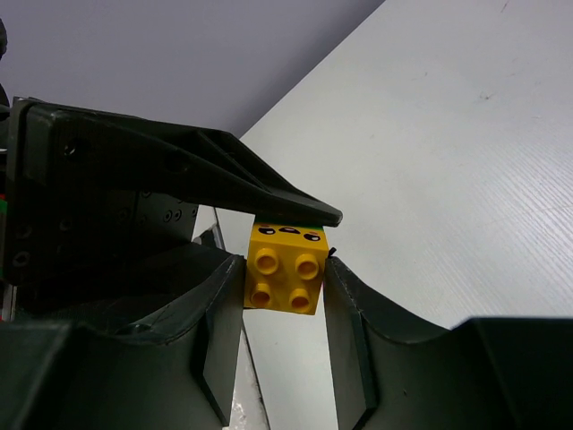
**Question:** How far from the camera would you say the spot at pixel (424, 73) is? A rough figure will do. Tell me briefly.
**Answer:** 0.47 m.

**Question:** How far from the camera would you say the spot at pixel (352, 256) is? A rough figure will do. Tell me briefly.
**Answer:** 0.43 m.

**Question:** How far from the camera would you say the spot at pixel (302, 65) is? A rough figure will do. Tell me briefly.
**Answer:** 0.67 m.

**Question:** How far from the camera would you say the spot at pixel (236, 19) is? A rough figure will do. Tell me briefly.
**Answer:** 0.57 m.

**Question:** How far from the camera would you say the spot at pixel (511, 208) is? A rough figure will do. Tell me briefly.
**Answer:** 0.34 m.

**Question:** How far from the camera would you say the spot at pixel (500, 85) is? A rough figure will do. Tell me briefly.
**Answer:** 0.39 m.

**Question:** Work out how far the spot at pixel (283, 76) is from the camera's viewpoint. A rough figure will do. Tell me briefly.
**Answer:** 0.67 m from the camera.

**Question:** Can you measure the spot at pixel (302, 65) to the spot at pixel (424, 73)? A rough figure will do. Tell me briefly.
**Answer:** Approximately 0.27 m.

